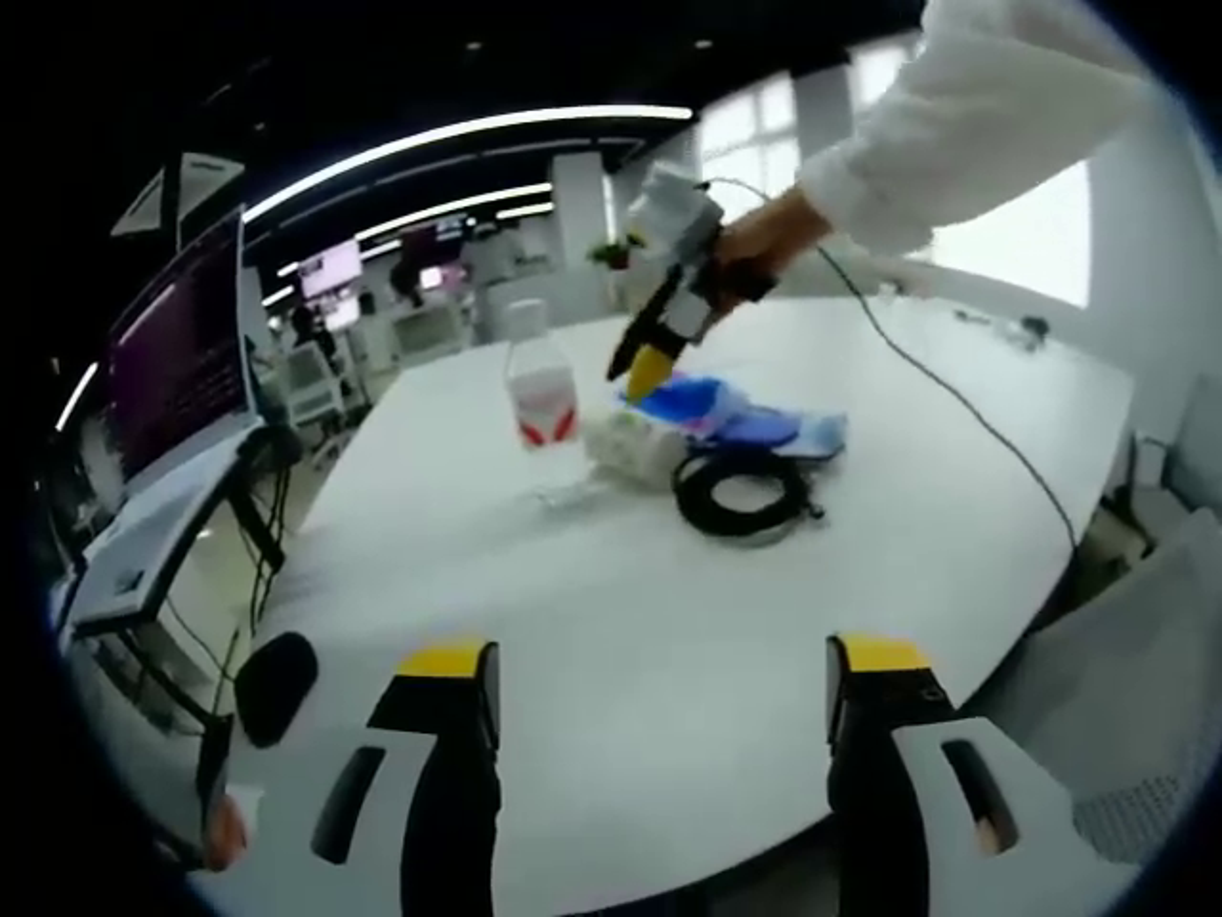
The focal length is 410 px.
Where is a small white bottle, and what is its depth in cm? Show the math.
Location: (541, 386)
Edges: (511, 407), (576, 391)
Span in pixels = √((576 - 511)² + (407 - 391)²) = 67 px
True span ≈ 5.3 cm
Depth = focal length × true span / span in pixels = 410 × 5.3 / 67 = 32.4 cm
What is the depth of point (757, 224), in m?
0.28
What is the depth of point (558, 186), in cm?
449.6
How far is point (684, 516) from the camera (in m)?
0.32
